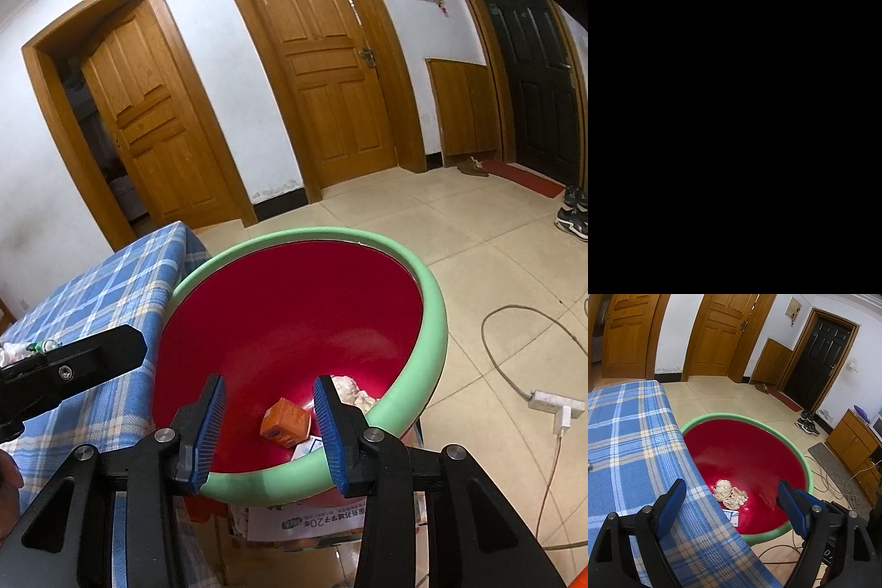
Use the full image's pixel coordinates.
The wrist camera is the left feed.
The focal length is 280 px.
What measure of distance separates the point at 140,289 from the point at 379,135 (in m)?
2.168

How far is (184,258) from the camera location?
32.8 cm

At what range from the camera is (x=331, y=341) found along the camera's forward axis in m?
0.336

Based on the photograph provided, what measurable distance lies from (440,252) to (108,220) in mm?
1875

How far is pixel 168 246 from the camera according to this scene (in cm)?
31.9

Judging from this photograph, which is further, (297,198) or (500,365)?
(297,198)

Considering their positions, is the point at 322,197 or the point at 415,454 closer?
the point at 415,454

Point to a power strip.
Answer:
(557, 403)

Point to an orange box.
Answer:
(286, 423)

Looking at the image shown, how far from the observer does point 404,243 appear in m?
1.168

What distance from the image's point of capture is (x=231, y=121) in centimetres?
136.2

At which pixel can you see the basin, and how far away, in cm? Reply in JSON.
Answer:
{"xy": [433, 326], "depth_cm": 12.9}

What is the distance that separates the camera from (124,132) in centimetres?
155.0

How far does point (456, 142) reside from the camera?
169.6cm

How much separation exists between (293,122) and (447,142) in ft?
4.032

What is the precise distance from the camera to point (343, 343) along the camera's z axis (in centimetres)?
33.1

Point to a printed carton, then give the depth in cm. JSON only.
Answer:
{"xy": [315, 520], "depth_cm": 25.7}

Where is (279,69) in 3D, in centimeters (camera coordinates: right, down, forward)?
(-5.1, -133.8, 125.9)

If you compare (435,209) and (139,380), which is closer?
(139,380)

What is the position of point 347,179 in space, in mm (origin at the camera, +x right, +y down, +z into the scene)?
(417, -874, 1985)

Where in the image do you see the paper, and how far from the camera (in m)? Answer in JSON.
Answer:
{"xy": [347, 387], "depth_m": 0.348}

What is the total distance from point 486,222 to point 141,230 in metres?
2.739
